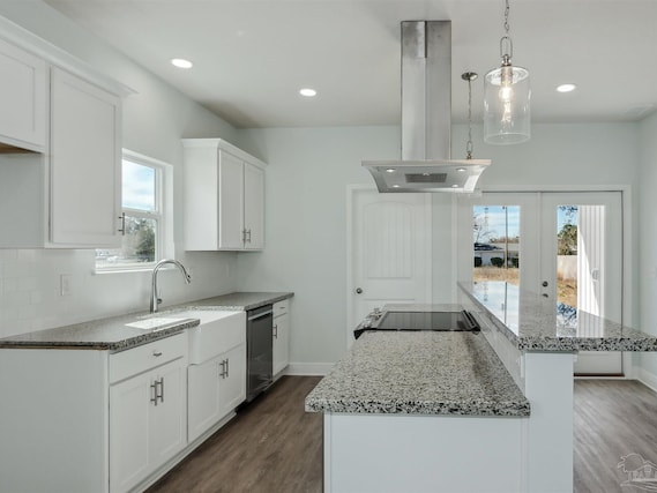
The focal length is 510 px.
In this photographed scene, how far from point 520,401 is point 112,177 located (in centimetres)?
234

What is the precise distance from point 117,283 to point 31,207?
42.6 inches

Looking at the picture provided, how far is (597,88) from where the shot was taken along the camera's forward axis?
4195 millimetres

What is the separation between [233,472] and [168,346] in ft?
2.89

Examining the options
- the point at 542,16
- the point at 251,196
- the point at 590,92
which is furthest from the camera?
the point at 251,196

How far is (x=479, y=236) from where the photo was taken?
5.45 metres

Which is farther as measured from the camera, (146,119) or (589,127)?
(589,127)

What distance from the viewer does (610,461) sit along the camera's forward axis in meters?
3.29

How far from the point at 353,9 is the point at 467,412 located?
2.23 meters

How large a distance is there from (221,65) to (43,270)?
1.88 metres

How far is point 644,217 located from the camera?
5.20 m

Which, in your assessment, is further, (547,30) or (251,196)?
(251,196)

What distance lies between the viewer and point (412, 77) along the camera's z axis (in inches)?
119

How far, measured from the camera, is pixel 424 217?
5.46 m

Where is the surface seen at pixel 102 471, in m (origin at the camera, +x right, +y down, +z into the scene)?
(-1.04, 1.04, 2.30)

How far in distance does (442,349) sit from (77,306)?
207 centimetres

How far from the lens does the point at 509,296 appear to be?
2.72m

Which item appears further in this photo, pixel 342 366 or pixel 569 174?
pixel 569 174

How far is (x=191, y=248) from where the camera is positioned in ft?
14.2

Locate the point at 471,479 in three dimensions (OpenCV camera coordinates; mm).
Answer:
(430, 701, 1536)

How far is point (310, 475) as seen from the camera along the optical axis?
3016 millimetres

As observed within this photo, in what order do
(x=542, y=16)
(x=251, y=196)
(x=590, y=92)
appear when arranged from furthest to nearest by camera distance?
(x=251, y=196) → (x=590, y=92) → (x=542, y=16)

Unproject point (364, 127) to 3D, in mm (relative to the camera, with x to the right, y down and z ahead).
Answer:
(386, -1289, 5499)
